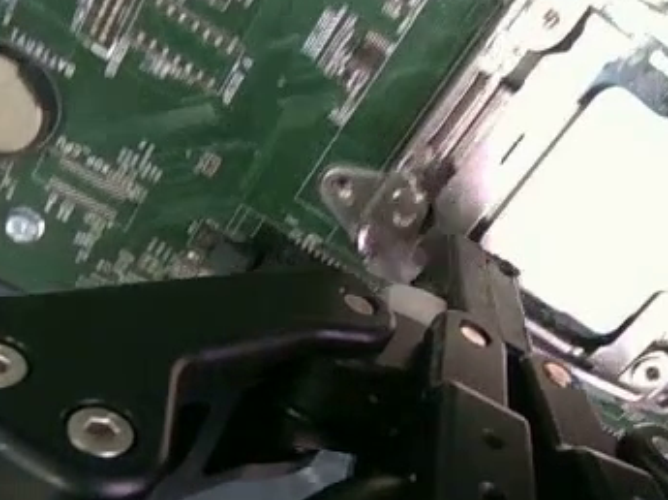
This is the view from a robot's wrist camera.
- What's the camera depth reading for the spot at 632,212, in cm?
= 15.4
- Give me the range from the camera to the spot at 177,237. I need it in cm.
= 17.6
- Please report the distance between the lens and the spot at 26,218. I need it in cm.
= 17.5
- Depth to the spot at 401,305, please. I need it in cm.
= 13.0
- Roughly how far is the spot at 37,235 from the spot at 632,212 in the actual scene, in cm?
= 12.9
